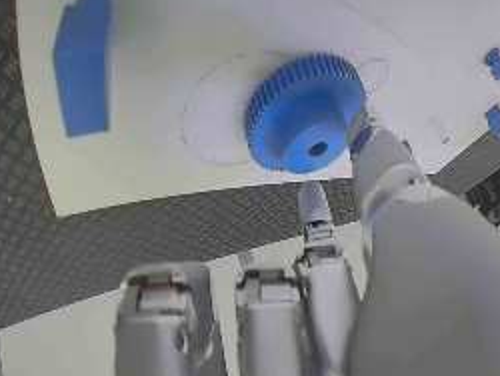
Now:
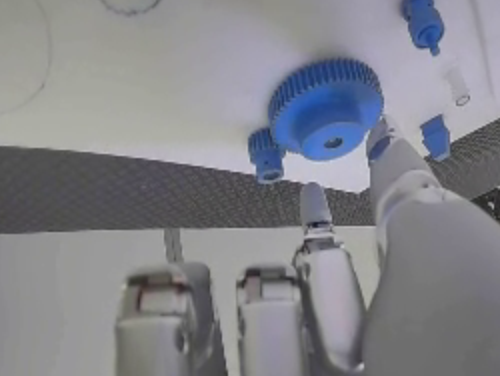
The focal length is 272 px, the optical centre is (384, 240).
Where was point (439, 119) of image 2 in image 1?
[496, 107]
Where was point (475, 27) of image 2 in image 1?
out of view
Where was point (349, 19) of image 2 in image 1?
[458, 74]
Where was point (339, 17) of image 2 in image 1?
[454, 74]
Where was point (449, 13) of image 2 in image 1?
out of view
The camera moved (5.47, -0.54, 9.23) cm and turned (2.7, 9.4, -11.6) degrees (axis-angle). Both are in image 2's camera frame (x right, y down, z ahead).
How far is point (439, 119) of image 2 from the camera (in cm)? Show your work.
Same point in image 1: (496, 107)
Lens distortion: too large to triangulate
Estimated depth: about 19.6 cm
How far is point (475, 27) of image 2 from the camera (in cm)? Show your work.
Same point in image 1: out of view, so can't triangulate
Estimated depth: about 11.5 cm
